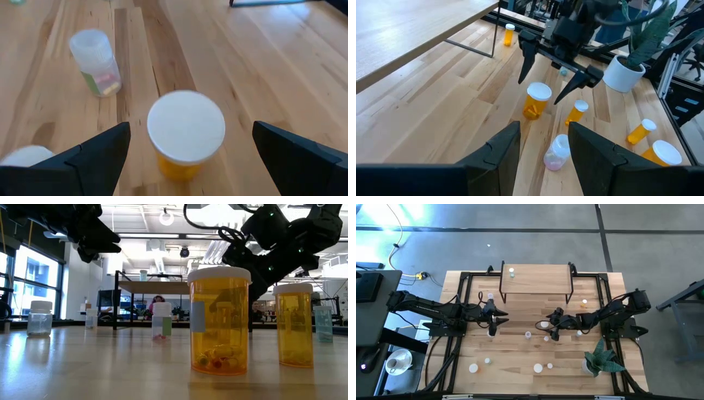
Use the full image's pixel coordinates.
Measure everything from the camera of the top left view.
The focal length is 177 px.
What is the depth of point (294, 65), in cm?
23.5
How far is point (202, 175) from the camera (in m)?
0.147
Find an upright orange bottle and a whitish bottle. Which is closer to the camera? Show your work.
Upright orange bottle: at (185, 128), depth ≈ 9.9 cm
Whitish bottle: at (97, 62), depth ≈ 15.1 cm
Compare the depths: 9.9 < 15.1
Closer to the camera: upright orange bottle
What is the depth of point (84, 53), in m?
0.144
